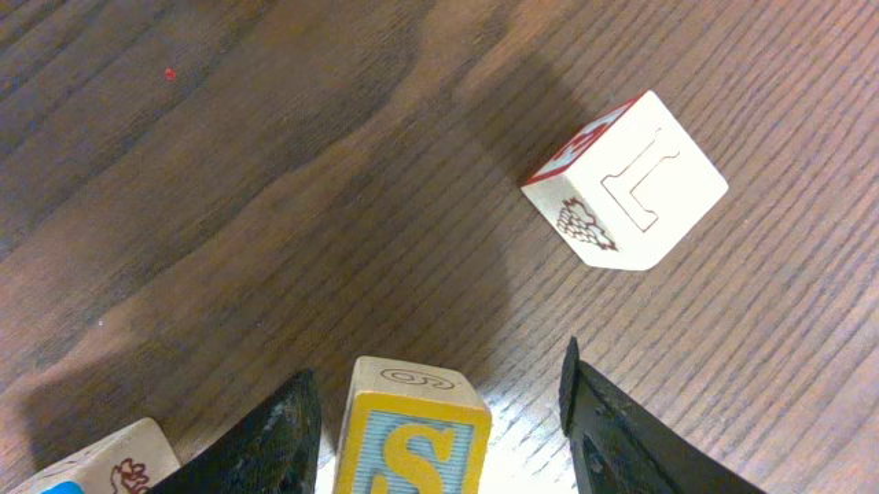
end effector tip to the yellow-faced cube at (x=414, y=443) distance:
0.8 centimetres
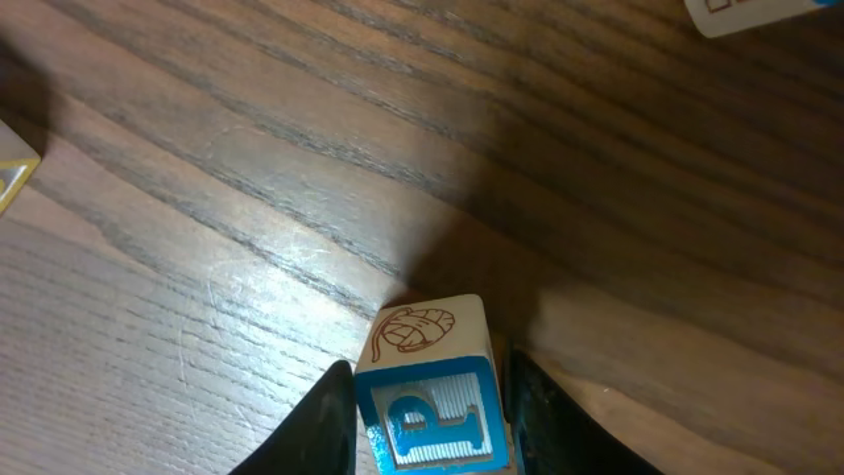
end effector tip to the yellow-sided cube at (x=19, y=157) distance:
11.5 centimetres
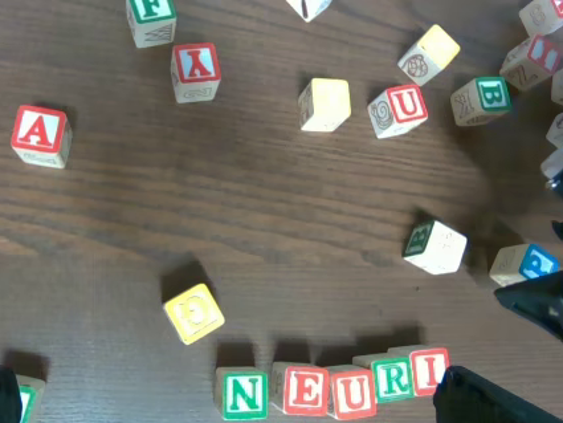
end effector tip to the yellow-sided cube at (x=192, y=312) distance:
18.4 centimetres
